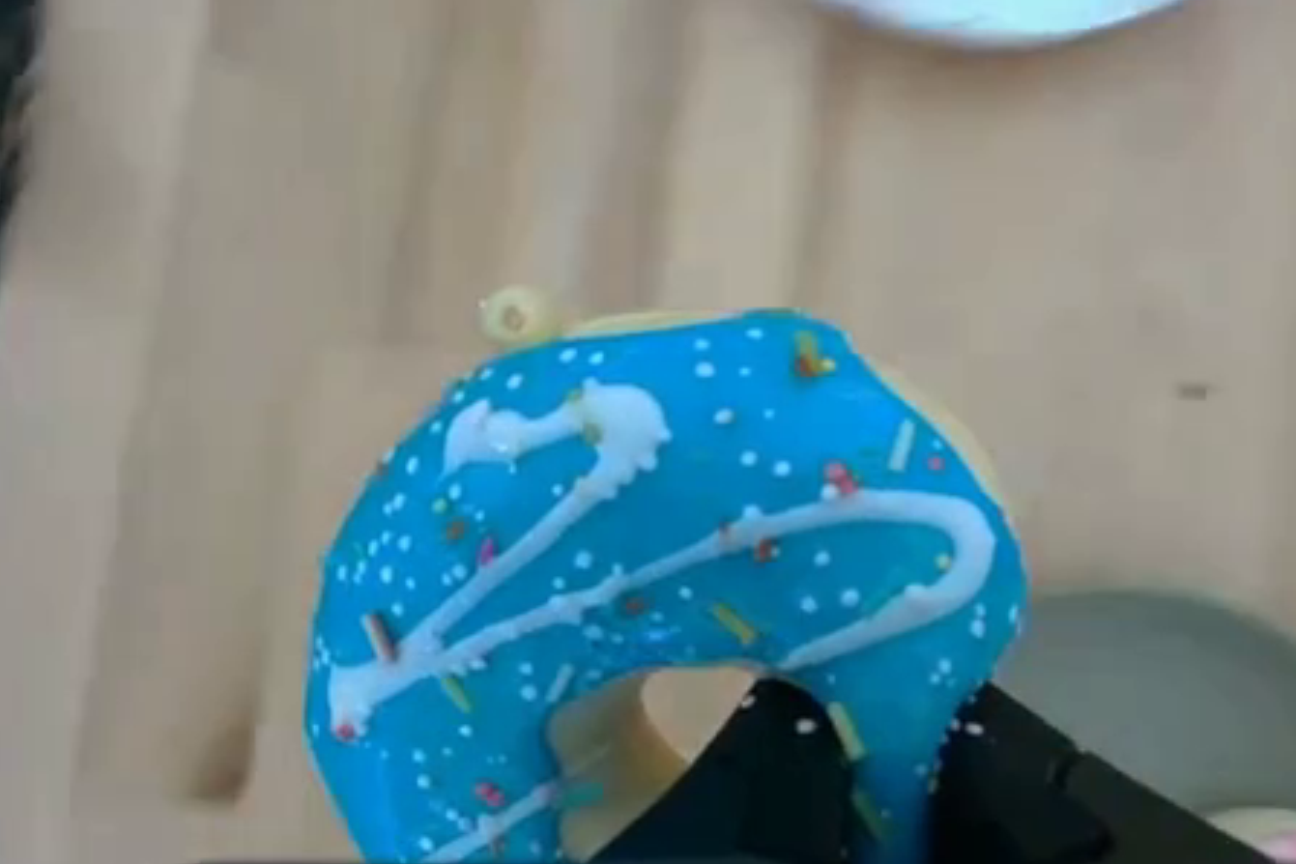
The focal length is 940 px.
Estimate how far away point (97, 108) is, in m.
0.264
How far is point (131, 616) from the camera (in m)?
0.256
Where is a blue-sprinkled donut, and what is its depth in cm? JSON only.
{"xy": [671, 500], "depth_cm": 8.3}
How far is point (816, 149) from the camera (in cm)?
27.5
